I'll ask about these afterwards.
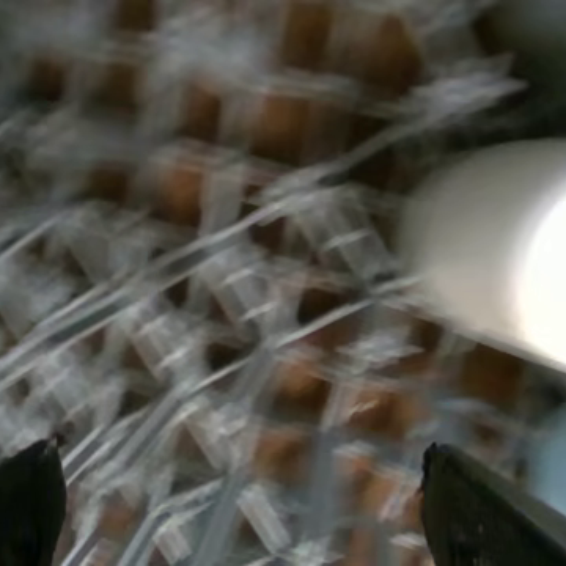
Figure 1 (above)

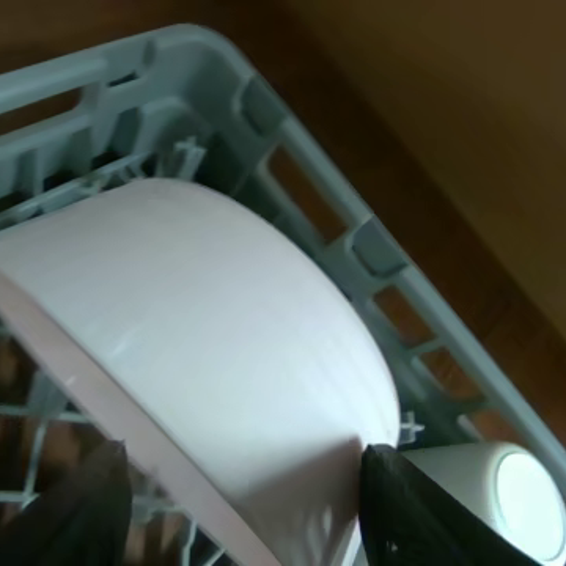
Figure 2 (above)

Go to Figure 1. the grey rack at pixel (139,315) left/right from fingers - left 0.053 m
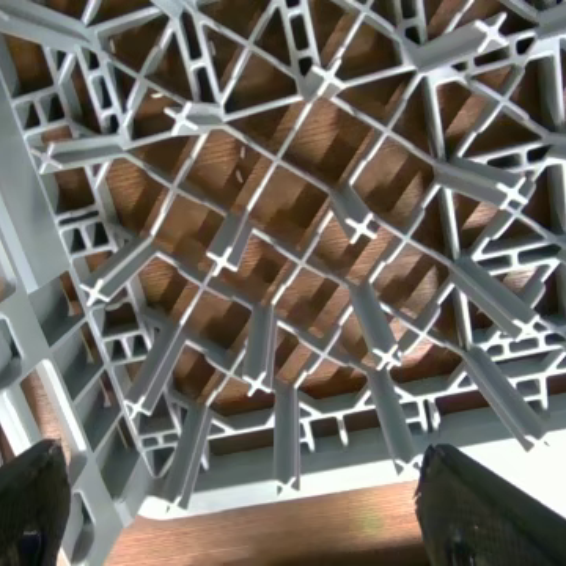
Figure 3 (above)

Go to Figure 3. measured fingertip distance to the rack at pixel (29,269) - 0.182 m
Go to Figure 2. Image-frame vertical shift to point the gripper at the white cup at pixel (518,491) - down
